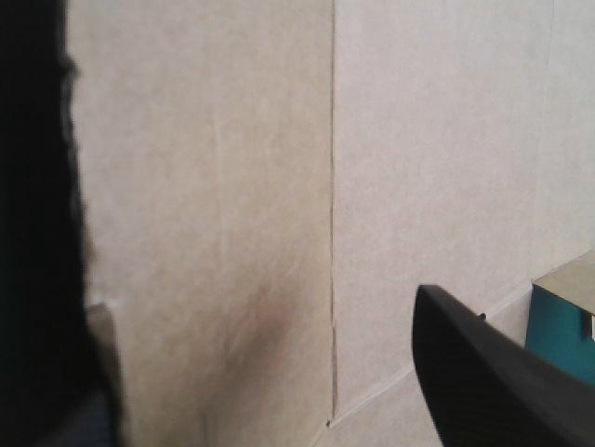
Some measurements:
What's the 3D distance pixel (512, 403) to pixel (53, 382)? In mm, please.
73 millimeters.
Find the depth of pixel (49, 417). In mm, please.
65 millimeters.
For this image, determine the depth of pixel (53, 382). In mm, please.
76 millimeters.
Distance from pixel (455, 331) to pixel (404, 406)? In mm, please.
165 millimeters.
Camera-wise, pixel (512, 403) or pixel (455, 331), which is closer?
Pixel (512, 403).
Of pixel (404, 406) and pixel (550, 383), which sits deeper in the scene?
Pixel (404, 406).
